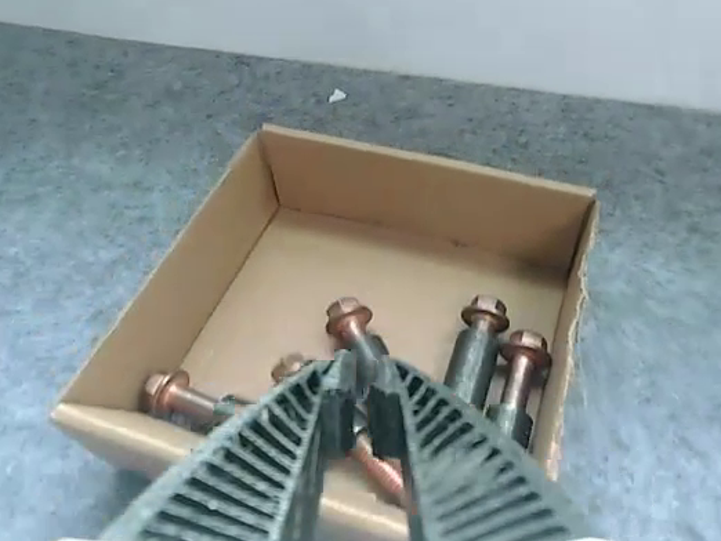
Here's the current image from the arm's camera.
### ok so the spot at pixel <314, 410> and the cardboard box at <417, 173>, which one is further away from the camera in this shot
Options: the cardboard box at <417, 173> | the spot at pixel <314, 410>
the cardboard box at <417, 173>

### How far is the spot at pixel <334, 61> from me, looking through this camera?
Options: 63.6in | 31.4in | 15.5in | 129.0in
15.5in

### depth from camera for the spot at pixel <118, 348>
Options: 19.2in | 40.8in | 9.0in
9.0in

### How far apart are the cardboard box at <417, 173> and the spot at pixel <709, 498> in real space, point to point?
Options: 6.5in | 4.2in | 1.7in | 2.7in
6.5in

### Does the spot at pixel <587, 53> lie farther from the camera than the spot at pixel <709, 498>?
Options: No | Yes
Yes

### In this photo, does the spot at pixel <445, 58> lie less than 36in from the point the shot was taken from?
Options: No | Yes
Yes

